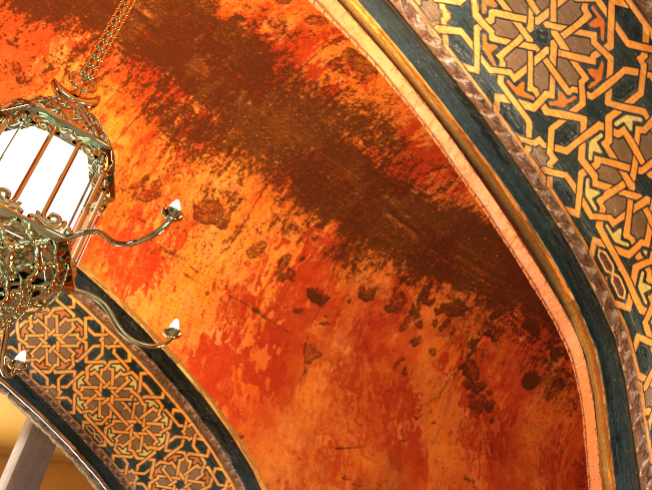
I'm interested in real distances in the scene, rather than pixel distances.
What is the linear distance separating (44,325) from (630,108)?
3.42 metres

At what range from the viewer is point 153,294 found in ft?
16.4

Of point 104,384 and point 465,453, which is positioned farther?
point 465,453

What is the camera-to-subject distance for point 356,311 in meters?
5.59

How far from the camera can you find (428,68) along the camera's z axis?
3513mm

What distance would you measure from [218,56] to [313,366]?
5.99 ft

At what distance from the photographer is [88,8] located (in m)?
4.87

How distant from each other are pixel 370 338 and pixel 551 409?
5.35 ft

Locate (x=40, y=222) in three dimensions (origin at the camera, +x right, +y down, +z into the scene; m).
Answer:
(-0.85, -0.06, 3.08)

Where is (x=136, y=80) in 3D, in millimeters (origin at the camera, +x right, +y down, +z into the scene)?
(-947, -851, 5029)

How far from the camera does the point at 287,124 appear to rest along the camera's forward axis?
17.1 feet

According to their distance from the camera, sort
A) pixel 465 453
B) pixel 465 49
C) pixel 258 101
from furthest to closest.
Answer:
1. pixel 465 453
2. pixel 258 101
3. pixel 465 49

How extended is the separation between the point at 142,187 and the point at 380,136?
51.1 inches

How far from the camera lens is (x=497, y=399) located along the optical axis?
19.7 ft

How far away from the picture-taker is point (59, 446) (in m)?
5.63

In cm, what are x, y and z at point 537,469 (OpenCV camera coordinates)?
(151, 164, 603)

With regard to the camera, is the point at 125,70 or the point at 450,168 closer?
the point at 125,70

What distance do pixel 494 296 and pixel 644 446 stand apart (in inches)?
123

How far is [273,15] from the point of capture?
478cm

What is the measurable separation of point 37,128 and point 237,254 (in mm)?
2087

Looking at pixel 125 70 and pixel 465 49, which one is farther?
pixel 125 70

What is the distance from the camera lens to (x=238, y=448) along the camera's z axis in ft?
15.8

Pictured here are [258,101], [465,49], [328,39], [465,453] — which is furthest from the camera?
[465,453]
